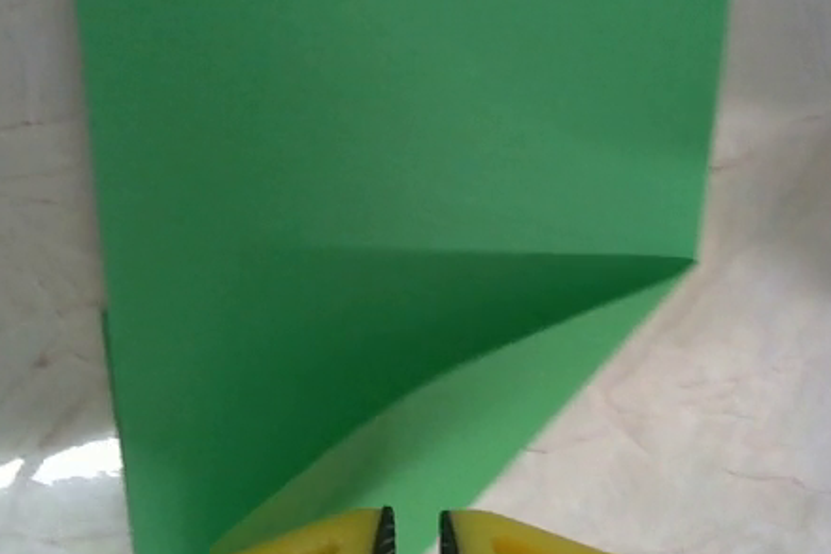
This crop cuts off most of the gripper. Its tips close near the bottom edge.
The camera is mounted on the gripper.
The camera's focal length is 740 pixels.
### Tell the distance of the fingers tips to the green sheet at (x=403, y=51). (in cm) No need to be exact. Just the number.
7

